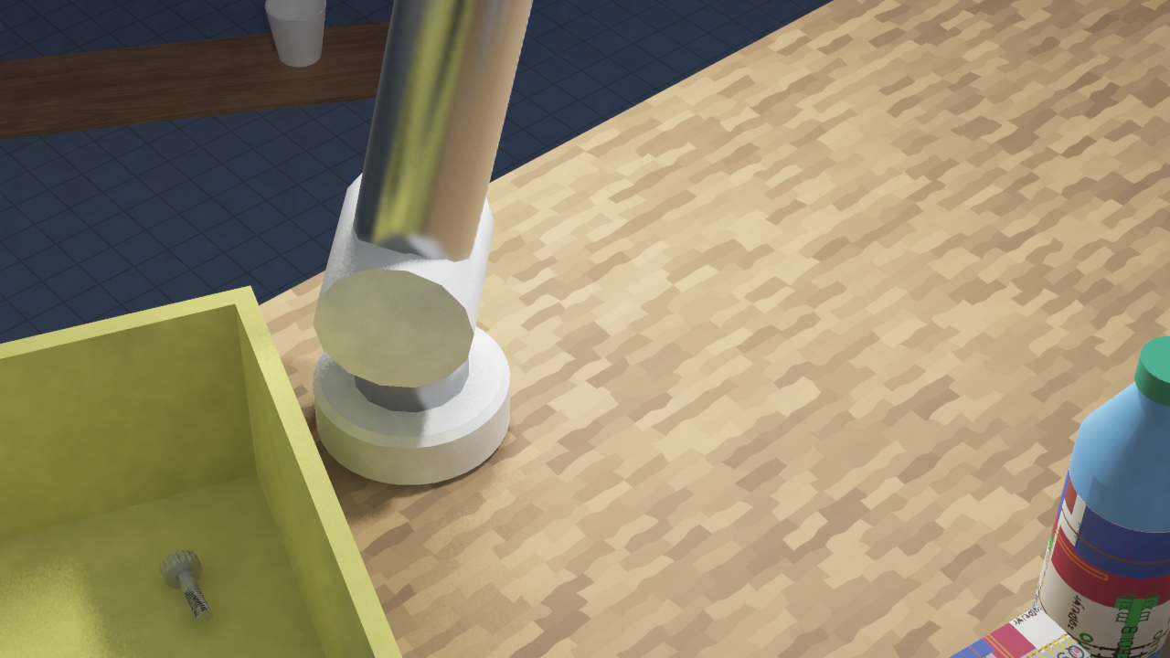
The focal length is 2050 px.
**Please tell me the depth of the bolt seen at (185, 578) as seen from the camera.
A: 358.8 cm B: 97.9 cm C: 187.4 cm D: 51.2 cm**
B

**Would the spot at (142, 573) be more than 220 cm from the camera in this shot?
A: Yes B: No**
B

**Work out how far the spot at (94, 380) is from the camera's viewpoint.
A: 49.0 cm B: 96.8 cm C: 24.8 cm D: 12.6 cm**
B

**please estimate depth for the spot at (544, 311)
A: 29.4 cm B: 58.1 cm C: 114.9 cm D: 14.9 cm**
C

